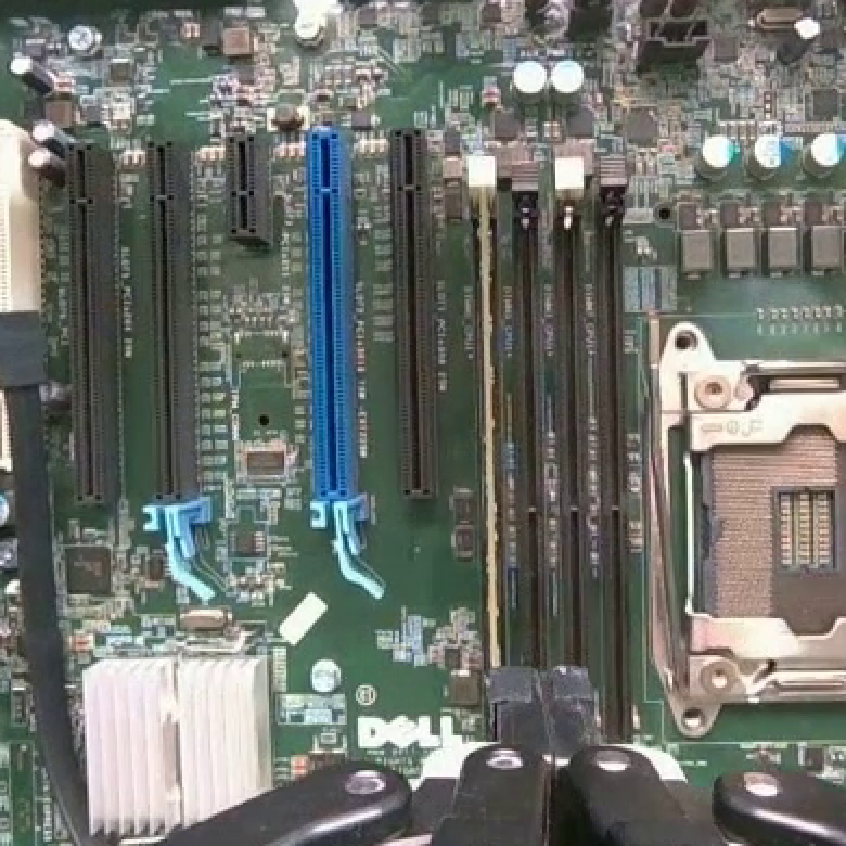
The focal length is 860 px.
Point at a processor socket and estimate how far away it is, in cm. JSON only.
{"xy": [810, 523], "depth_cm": 21.3}
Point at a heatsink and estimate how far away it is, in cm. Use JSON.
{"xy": [178, 738], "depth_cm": 21.0}
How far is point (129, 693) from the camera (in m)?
0.209
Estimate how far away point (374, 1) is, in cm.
21.6
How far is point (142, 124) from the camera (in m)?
0.219
